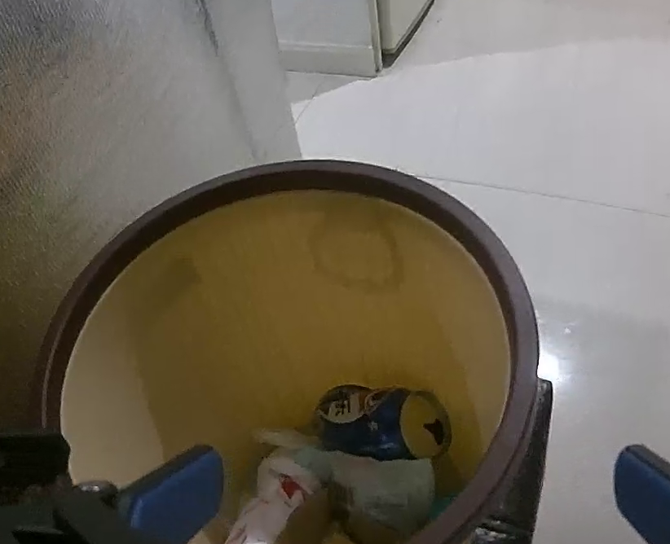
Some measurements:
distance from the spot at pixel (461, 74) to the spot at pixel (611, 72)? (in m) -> 0.35 m
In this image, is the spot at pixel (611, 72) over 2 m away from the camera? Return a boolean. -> false
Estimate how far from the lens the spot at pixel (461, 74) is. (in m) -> 1.28 m
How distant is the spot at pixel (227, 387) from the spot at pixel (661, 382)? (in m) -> 0.63 m
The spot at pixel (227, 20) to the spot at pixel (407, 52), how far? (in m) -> 0.94 m
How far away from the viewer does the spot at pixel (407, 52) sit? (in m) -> 1.37 m
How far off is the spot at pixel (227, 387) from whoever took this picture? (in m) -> 0.45 m
